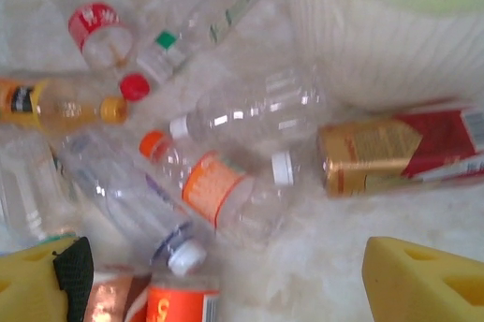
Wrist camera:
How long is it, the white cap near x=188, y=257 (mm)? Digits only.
32
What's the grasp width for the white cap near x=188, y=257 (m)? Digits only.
0.021
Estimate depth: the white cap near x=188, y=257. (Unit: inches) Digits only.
12.2
